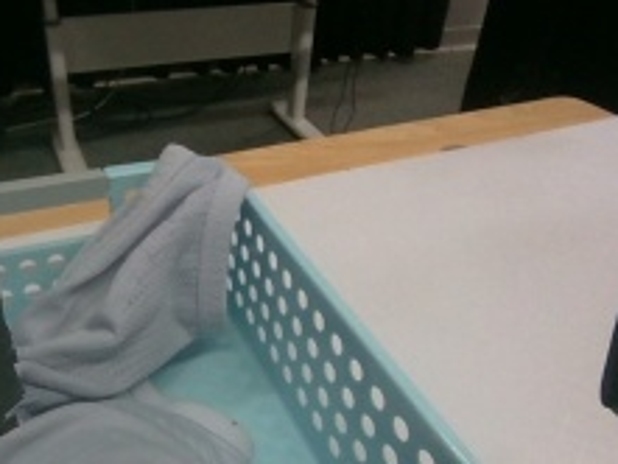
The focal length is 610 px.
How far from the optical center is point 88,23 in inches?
65.25

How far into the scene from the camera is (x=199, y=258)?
277 mm

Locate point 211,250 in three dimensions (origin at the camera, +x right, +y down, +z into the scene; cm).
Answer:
(-4.5, 0.9, 27.7)

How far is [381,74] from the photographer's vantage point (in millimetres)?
2525

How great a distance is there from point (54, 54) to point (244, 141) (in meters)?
0.612

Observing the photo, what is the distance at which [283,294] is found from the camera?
0.284 m

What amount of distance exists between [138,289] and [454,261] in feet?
0.814

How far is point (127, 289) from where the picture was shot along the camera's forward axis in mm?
247

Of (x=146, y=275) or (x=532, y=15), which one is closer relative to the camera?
(x=146, y=275)

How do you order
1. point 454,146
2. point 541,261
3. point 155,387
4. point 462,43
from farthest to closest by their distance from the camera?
point 462,43 → point 454,146 → point 541,261 → point 155,387

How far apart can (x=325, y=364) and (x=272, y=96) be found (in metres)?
2.055

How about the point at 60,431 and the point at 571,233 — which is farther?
the point at 571,233

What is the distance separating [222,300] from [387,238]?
18.6cm

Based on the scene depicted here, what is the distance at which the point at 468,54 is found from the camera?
2.834 m

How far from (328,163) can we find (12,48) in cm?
164.5

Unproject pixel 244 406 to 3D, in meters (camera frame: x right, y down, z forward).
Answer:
(-0.033, 0.088, 0.299)

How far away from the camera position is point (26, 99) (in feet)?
6.698

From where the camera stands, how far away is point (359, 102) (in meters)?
2.265

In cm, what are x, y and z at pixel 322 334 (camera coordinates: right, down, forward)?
(0.5, 4.3, 25.7)

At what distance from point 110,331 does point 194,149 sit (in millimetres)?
1641

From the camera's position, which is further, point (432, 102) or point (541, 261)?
point (432, 102)

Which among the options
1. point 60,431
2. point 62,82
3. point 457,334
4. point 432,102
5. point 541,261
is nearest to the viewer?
point 60,431

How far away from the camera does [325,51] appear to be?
2493mm
